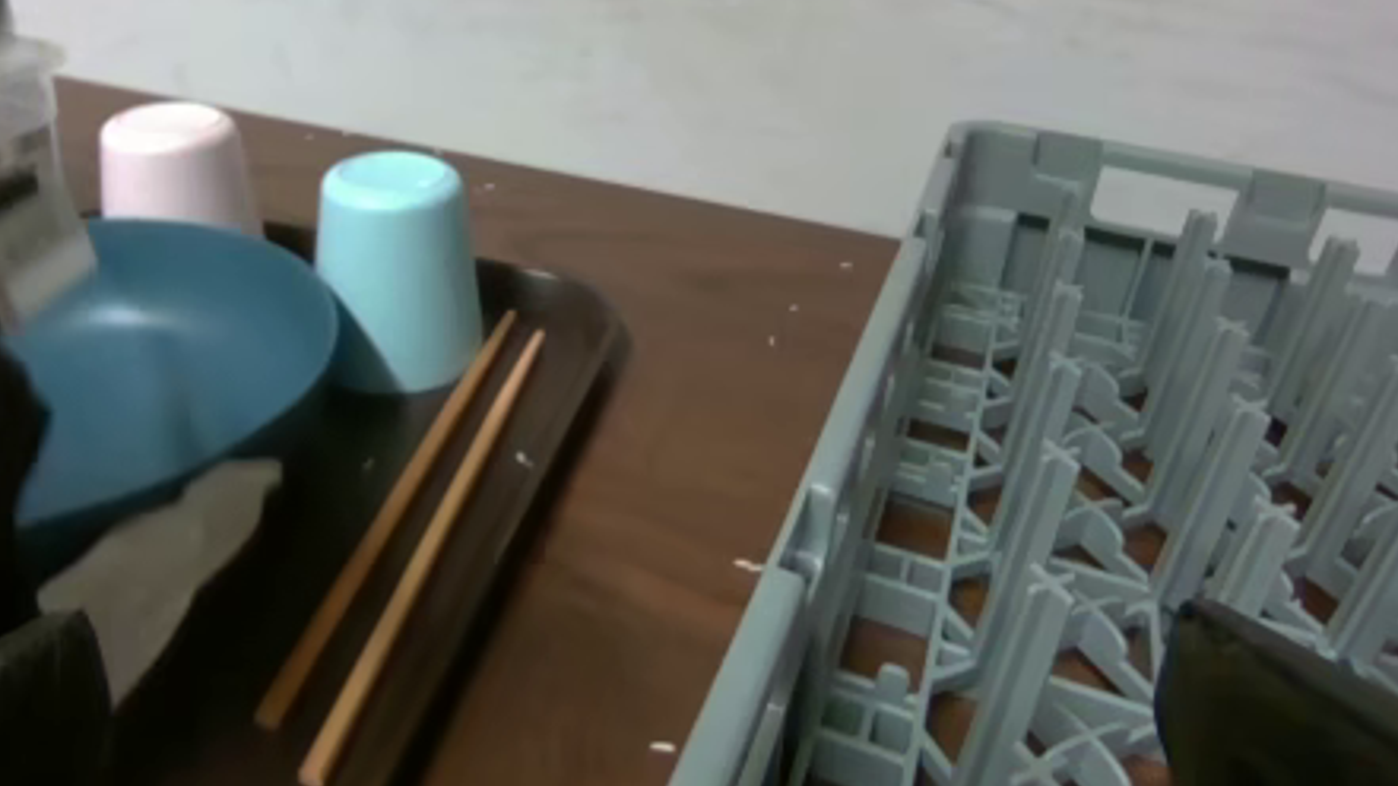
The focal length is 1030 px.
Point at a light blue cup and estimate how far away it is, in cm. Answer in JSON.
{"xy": [397, 264], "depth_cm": 40.7}
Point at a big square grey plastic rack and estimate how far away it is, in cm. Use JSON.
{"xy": [1187, 413], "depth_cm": 36.4}
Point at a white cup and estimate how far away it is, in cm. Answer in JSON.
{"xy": [172, 147], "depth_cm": 43.9}
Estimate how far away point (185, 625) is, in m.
0.315
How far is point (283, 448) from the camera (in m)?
0.334
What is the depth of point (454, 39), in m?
0.656
